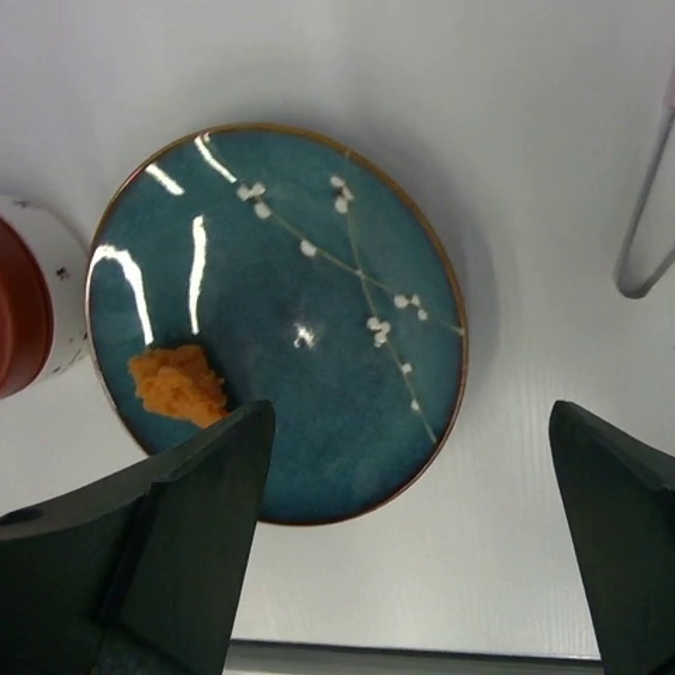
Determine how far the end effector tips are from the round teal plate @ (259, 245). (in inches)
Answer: About 7.2 in.
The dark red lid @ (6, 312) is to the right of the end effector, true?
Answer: No.
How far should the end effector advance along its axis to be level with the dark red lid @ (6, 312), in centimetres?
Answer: About 11.1 cm.
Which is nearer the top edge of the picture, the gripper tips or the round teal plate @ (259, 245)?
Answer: The round teal plate @ (259, 245).
